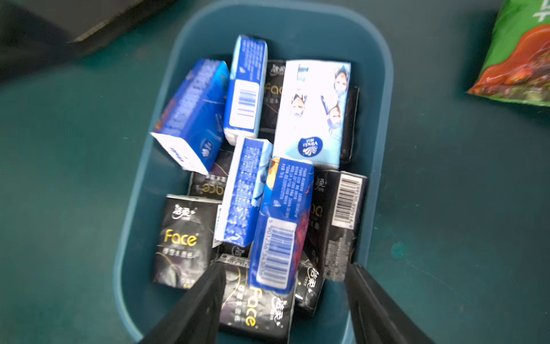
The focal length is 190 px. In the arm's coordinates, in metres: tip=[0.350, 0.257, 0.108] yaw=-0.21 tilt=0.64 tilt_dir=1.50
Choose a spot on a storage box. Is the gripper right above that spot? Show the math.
Storage box: at (384, 119)
Where the gripper would land: (283, 263)
Error right in the image ≈ 0.067 m
Error up in the image ≈ 0.087 m
Image right, in the arm's axes = (cos(yaw), sin(yaw)) = (cos(-0.21), sin(-0.21)) = (0.978, -0.208)
Image up, in the arm's axes = (-sin(yaw), cos(yaw)) = (0.208, 0.978)
Move = error right × image right + error up × image up = 0.067 × (0.978, -0.208) + 0.087 × (0.208, 0.978) = (0.084, 0.071) m
New position = tip + move = (0.350, 0.257) + (0.084, 0.071) = (0.434, 0.328) m
Length of the move = √(0.084² + 0.071²) = 0.110 m
Lined up (within 0.02 m)? 0.110 ≥ 0.02, so no
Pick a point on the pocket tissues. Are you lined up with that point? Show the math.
Pocket tissues: at (312, 110)
Where the gripper would land: (283, 263)
Error right in the image ≈ 0.021 m
Error up in the image ≈ 0.101 m
Image right, in the arm's axes = (cos(yaw), sin(yaw)) = (cos(-0.21), sin(-0.21)) = (0.978, -0.208)
Image up, in the arm's axes = (-sin(yaw), cos(yaw)) = (0.208, 0.978)
Move = error right × image right + error up × image up = 0.021 × (0.978, -0.208) + 0.101 × (0.208, 0.978) = (0.042, 0.094) m
New position = tip + move = (0.350, 0.257) + (0.042, 0.094) = (0.392, 0.351) m
Length of the move = √(0.042² + 0.094²) = 0.103 m
Lined up (within 0.02 m)? 0.103 ≥ 0.02, so no
